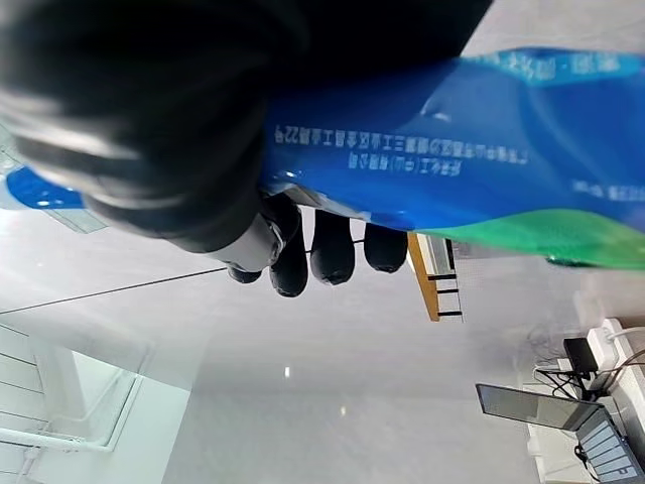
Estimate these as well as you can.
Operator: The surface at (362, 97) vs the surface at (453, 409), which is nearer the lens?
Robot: surface at (362, 97)
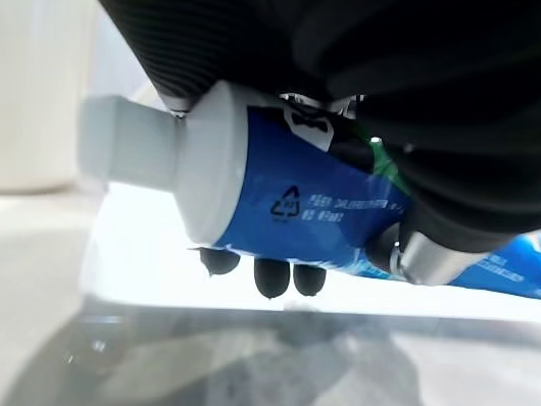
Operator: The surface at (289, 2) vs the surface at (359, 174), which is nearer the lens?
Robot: surface at (289, 2)
